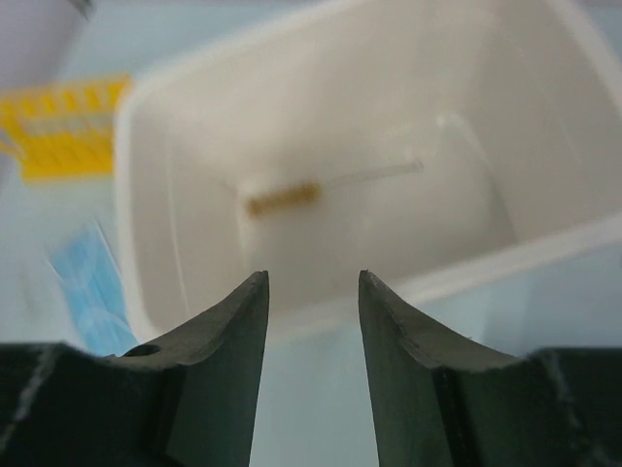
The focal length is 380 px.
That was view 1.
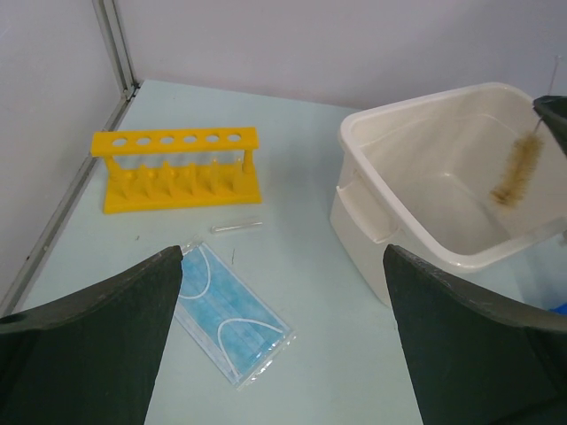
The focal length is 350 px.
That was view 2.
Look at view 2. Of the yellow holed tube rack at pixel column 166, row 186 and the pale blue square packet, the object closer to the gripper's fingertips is the pale blue square packet.
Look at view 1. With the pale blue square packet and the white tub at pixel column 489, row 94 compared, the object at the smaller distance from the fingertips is the white tub.
